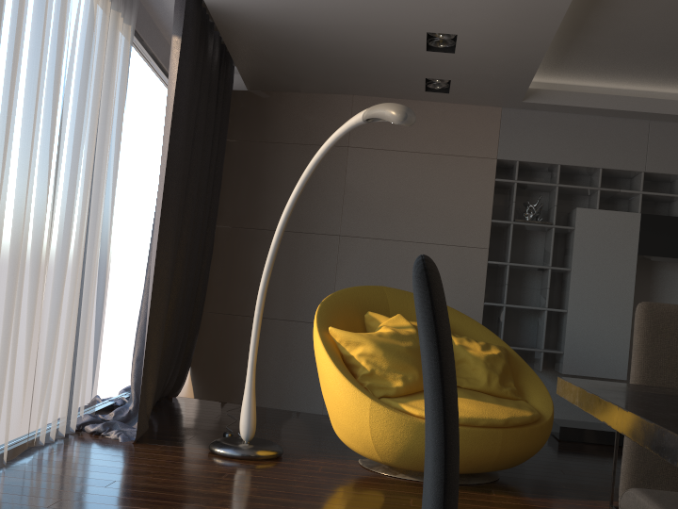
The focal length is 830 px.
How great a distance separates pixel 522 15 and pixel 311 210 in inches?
102

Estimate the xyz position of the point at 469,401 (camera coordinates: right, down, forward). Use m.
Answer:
(0.69, 0.77, 4.32)

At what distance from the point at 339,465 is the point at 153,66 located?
10.7ft

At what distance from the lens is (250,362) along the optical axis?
462cm

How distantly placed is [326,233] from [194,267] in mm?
1108

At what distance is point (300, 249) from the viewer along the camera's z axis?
21.4ft

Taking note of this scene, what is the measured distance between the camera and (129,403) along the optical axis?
5030mm

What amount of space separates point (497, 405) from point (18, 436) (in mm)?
2375

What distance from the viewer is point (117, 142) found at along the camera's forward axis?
5.00 m

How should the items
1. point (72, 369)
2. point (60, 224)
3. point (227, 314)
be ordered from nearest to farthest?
point (60, 224)
point (72, 369)
point (227, 314)

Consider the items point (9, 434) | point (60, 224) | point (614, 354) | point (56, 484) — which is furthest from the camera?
point (614, 354)

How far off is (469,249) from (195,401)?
2.45 m

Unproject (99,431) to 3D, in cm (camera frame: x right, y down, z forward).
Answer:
(-135, 100, 472)

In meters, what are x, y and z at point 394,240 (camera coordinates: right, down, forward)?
(0.43, -0.11, 6.41)

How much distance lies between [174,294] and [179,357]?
0.83 meters

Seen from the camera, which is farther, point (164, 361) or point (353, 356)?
point (164, 361)

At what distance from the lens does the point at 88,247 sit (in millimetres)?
4715

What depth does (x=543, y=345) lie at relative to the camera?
246 inches

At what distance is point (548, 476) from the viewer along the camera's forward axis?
4655mm

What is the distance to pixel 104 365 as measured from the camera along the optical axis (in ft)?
18.2

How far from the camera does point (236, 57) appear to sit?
19.1 feet

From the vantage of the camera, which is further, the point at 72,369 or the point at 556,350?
the point at 556,350

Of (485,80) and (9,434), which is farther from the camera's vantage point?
(485,80)
